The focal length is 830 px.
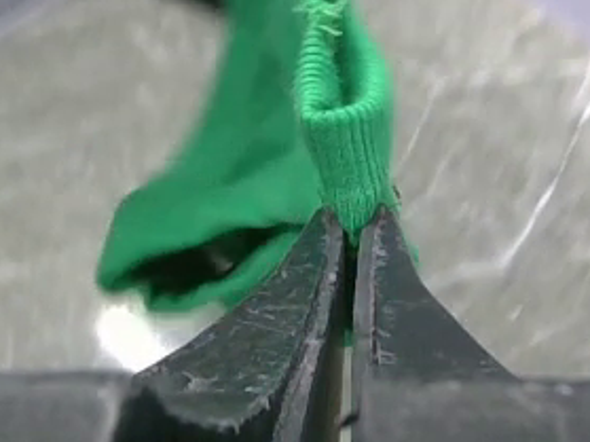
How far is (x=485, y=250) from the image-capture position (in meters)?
0.69

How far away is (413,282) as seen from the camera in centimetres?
10.6

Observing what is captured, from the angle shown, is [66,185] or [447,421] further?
[66,185]

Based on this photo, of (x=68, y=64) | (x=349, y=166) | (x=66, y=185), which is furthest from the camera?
(x=68, y=64)

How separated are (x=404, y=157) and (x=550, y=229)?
5.51 inches

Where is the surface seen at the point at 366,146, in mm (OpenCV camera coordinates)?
(12, -12, 136)

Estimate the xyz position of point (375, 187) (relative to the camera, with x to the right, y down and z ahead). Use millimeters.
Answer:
(14, -6, 139)

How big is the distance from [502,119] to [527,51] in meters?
0.09

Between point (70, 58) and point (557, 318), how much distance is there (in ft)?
1.58

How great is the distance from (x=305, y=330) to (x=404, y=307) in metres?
0.01

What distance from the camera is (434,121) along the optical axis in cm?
74.5

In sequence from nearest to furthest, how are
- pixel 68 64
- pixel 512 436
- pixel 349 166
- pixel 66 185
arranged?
1. pixel 512 436
2. pixel 349 166
3. pixel 66 185
4. pixel 68 64

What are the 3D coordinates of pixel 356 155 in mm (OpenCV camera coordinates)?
(10, -11, 135)

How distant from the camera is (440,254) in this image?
68.4 centimetres

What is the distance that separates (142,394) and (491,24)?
81.6 cm

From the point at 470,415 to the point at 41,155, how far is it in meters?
0.72

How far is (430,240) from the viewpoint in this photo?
690 millimetres

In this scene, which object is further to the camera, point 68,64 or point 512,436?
point 68,64

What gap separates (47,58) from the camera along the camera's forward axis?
2.513ft

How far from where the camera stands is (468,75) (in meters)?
0.77

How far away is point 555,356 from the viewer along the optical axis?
645mm

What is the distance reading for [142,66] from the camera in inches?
30.12
